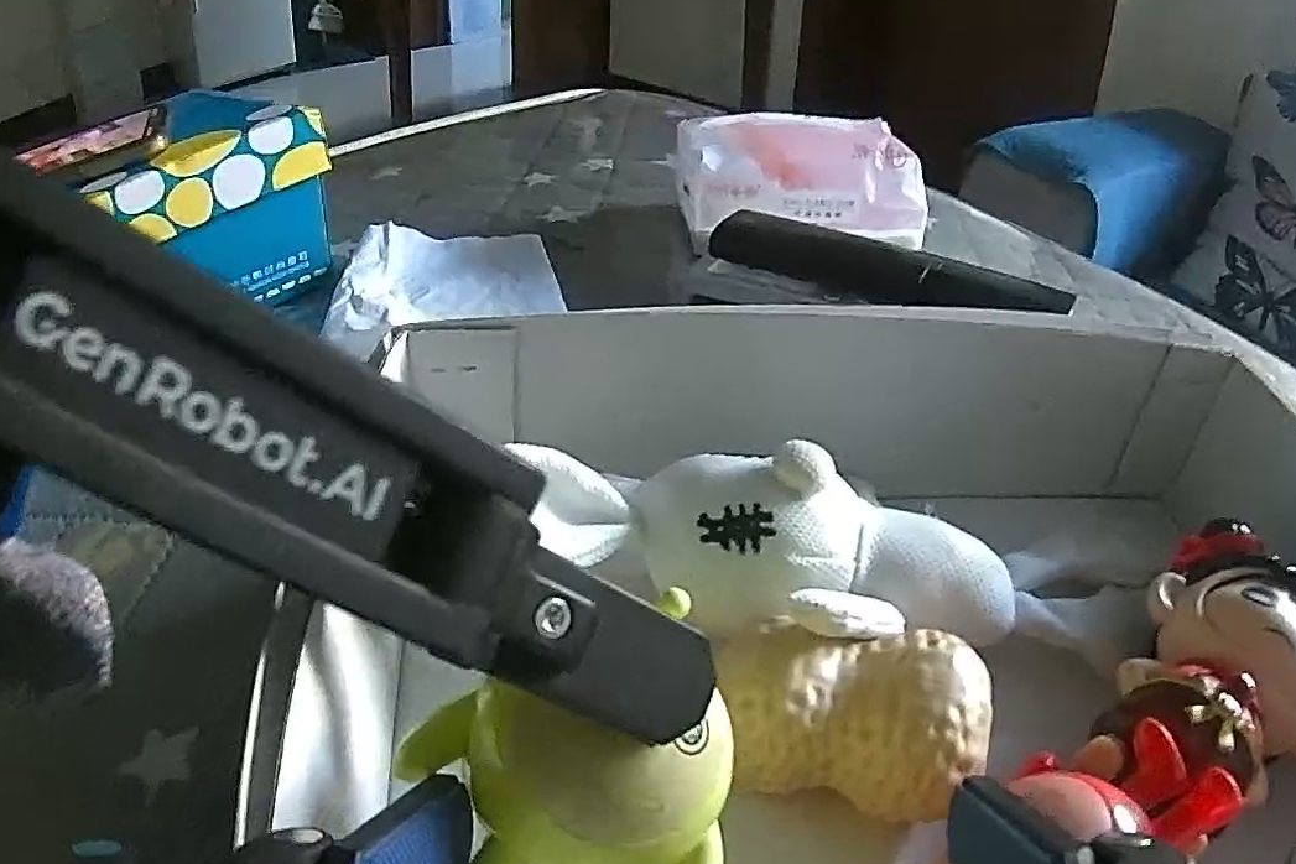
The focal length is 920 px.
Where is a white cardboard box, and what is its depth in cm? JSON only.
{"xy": [958, 367], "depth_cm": 27.4}
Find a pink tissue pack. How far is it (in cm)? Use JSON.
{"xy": [803, 168], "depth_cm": 42.5}
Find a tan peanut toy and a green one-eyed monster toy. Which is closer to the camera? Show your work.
Tan peanut toy: at (859, 713), depth ≈ 19.8 cm
Green one-eyed monster toy: at (587, 800), depth ≈ 14.1 cm
Compare the depths: 14.1 < 19.8
Closer: green one-eyed monster toy
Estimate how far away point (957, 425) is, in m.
0.29
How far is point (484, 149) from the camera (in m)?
0.58
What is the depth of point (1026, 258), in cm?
49.2
